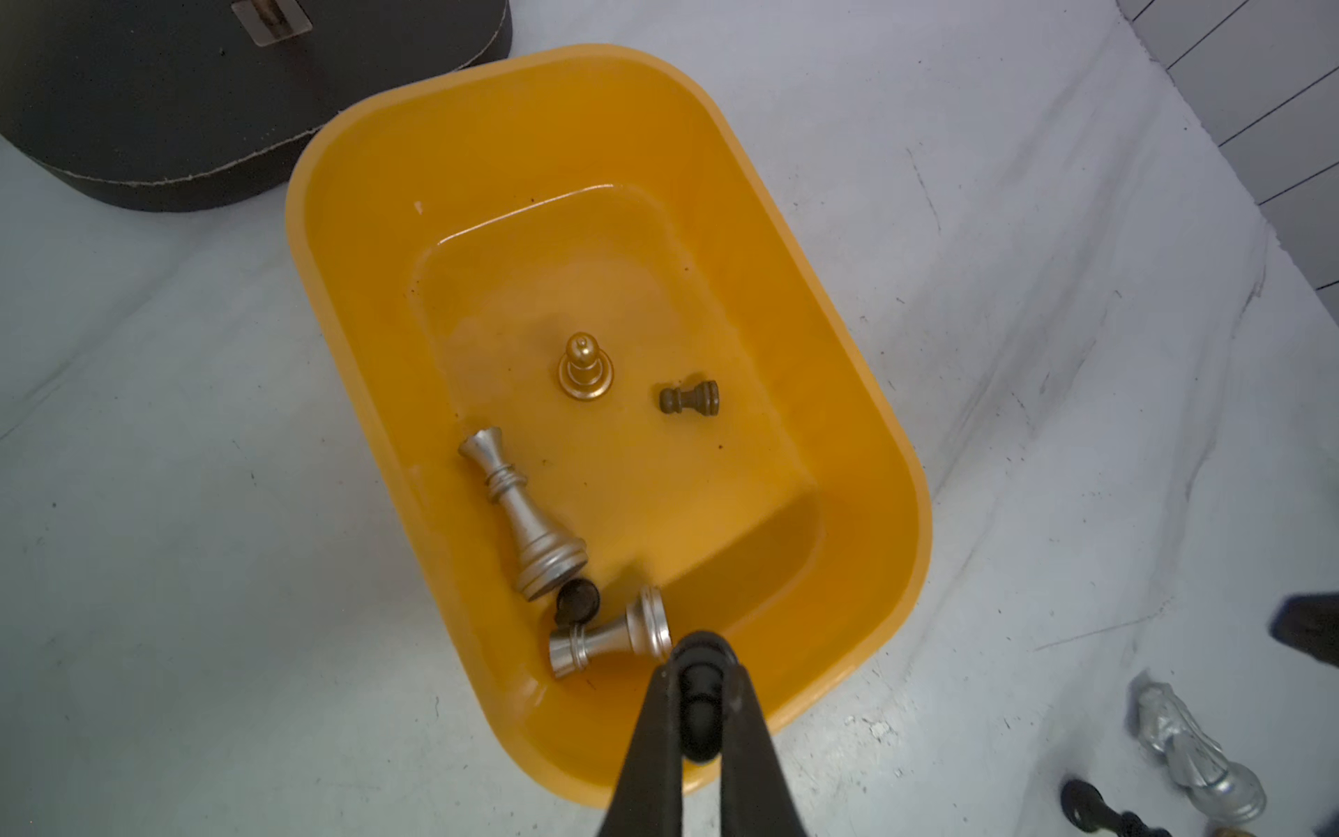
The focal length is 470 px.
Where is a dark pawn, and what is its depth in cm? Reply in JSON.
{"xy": [688, 398], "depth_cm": 21.7}
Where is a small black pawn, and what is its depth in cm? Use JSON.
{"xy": [701, 713], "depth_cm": 8.6}
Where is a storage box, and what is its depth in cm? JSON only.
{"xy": [347, 303], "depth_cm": 15.6}
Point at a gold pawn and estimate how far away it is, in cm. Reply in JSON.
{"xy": [585, 369], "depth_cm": 20.1}
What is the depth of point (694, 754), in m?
0.08
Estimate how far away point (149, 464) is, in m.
0.18
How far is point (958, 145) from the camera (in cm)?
30.4
